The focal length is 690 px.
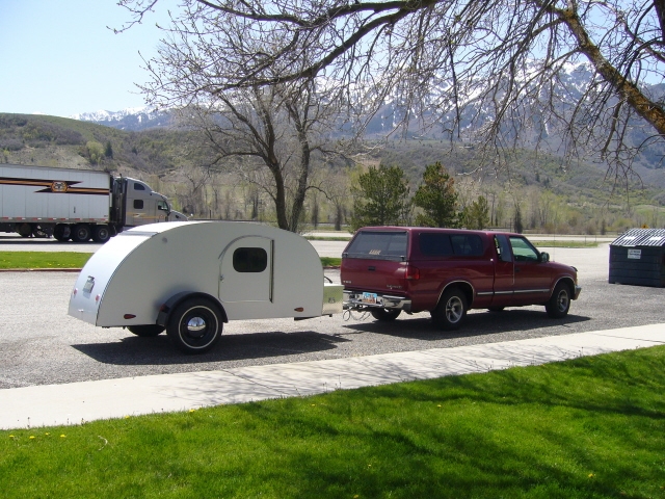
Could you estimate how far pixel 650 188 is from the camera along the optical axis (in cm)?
1234

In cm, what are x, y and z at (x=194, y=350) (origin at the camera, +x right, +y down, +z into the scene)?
(-196, 144, 987)

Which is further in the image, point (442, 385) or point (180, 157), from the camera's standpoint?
point (180, 157)

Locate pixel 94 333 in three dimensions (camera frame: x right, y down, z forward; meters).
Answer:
(-3.94, 1.38, 11.47)

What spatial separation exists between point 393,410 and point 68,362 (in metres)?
4.64

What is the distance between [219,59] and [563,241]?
2388 inches

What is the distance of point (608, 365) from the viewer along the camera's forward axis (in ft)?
32.0

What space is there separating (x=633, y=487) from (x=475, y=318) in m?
10.1

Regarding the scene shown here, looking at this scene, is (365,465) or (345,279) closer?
(365,465)

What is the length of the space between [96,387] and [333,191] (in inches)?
1319

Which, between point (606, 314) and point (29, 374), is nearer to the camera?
point (29, 374)

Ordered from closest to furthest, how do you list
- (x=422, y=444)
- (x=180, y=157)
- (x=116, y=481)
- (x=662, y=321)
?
1. (x=116, y=481)
2. (x=422, y=444)
3. (x=662, y=321)
4. (x=180, y=157)

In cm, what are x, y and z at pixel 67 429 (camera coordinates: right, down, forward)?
(-228, 155, 596)

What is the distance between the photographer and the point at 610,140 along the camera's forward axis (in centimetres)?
891

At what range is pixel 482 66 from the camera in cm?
930

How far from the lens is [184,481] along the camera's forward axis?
4832 millimetres

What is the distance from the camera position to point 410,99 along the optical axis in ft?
31.3

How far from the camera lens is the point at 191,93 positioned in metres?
9.17

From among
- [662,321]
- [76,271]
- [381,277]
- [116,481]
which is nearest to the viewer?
[116,481]

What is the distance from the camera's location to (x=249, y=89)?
1061cm

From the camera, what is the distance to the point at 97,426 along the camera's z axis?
19.9 feet

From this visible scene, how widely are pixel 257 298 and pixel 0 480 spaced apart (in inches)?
241

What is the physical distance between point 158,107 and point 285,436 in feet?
23.9
